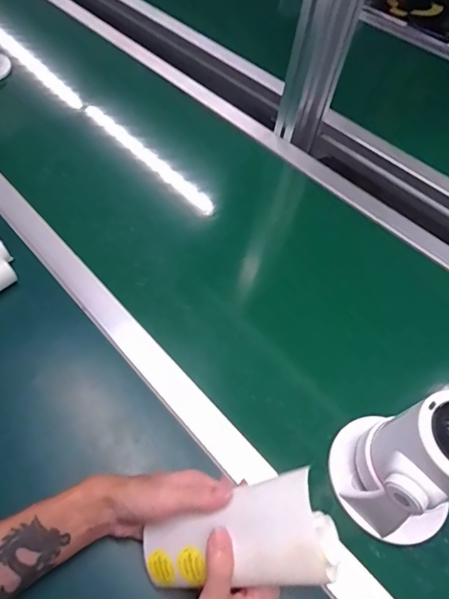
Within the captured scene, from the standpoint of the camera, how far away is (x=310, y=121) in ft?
2.595

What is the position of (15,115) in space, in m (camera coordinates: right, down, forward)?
(-0.494, -0.436, 0.956)

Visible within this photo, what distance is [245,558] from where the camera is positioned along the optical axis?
0.320 m

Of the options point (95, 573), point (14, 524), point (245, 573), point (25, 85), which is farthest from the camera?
point (25, 85)

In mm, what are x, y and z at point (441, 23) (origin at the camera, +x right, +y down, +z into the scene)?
(583, -745, 1149)

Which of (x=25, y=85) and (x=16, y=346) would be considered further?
(x=25, y=85)

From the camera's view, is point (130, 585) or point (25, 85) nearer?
point (130, 585)

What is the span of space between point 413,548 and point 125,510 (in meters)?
0.285

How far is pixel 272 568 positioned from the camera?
31.3 cm

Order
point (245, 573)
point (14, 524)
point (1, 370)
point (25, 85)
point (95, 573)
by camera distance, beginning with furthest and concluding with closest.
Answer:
point (25, 85)
point (1, 370)
point (95, 573)
point (14, 524)
point (245, 573)

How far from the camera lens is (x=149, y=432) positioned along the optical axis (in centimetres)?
45.5

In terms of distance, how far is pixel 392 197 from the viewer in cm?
94.1

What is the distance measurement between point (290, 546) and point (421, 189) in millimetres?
827

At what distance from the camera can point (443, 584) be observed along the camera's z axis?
0.424 metres

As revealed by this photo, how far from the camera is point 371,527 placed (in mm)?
434

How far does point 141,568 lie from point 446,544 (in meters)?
0.305

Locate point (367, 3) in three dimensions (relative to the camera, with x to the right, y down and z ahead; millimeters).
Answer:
(406, -844, 1201)

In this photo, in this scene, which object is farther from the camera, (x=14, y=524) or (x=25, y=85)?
(x=25, y=85)

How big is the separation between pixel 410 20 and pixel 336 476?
4.007ft

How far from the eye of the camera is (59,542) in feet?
1.192

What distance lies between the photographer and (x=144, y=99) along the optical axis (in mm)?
1444

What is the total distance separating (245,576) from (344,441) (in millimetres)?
201

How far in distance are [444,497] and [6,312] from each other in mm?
512
